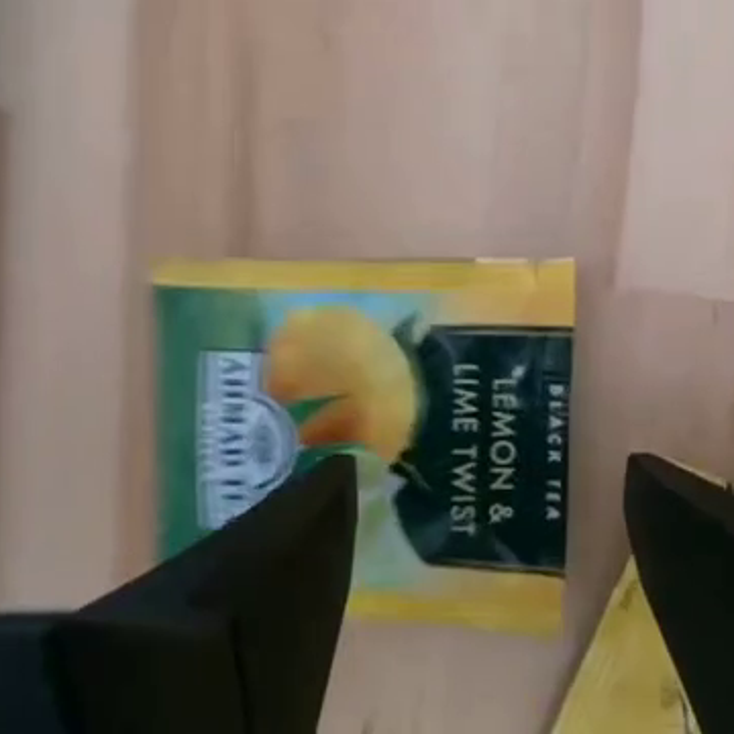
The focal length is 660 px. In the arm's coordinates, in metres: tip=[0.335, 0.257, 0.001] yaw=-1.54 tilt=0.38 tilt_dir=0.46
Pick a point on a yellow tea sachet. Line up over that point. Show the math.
Yellow tea sachet: at (392, 363)
Spot straight below the gripper: (498, 482)
Gap right in the image ~ -0.018 m
Gap up in the image ~ 0.021 m
Image right, in the arm's axes = (cos(yaw), sin(yaw)) = (cos(-1.54), sin(-1.54)) = (0.031, -1.000)
Image up, in the arm's axes = (-sin(yaw), cos(yaw)) = (1.000, 0.031)
Move = gap right * image right + gap up * image up = -0.018 * (0.031, -1.000) + 0.021 * (1.000, 0.031) = (0.020, 0.019) m
New position = tip + move = (0.335, 0.257) + (0.020, 0.019) = (0.355, 0.276) m
Length of the move = sqrt(0.020**2 + 0.019**2) = 0.028 m
Lined up before the move (within 0.02 m)? 0.028 >= 0.02, so no
